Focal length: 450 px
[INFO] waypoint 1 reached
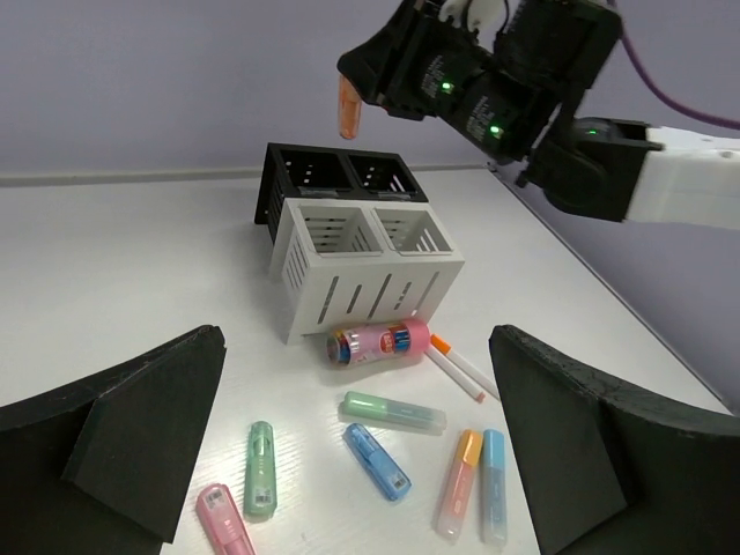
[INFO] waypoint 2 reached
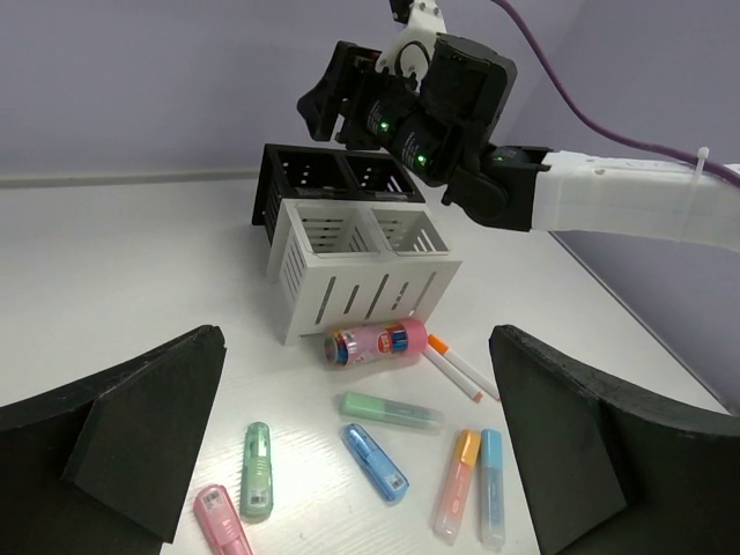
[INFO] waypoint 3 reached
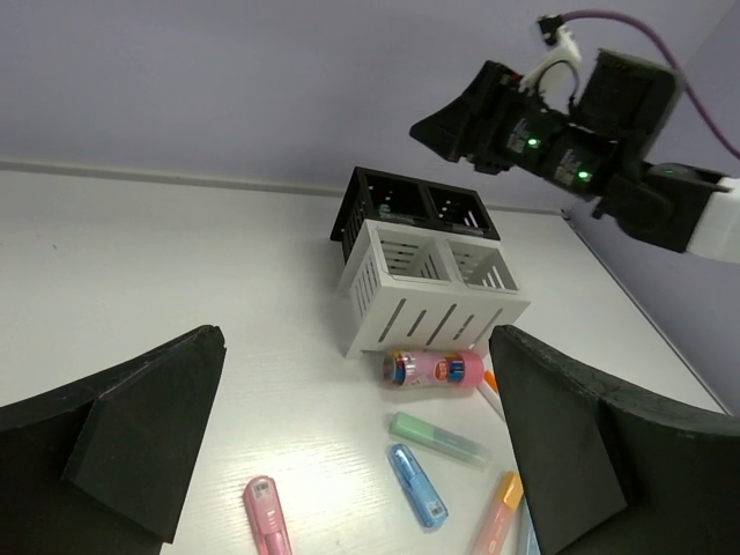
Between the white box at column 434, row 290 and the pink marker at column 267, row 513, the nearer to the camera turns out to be the pink marker.
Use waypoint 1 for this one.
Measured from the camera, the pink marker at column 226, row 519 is 36.7 centimeters away.
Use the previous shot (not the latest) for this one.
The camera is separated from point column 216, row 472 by 40.1 centimeters.
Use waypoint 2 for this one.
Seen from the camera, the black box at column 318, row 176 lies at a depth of 60.5 centimeters.
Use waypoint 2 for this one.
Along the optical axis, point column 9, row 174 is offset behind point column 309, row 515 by 17.9 centimeters.
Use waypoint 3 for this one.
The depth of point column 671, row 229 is 37.0 centimeters.
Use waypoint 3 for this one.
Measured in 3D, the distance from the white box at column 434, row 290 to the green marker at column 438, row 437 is 16.1 centimeters.
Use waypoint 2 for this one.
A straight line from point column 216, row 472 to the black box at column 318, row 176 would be 37.9 centimeters long.
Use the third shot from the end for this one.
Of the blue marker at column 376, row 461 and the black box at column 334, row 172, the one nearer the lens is the blue marker.
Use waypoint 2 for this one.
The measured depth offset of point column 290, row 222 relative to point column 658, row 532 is 41.7 centimeters.
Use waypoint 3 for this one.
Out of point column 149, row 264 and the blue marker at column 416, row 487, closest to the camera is the blue marker at column 416, row 487.
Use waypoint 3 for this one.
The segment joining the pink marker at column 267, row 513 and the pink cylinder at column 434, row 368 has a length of 23.3 centimeters.
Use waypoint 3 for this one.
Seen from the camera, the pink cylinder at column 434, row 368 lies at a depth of 52.1 centimeters.
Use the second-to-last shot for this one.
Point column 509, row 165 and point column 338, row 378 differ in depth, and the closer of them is point column 509, row 165.
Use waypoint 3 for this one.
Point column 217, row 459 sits 41.2 centimeters from the camera.
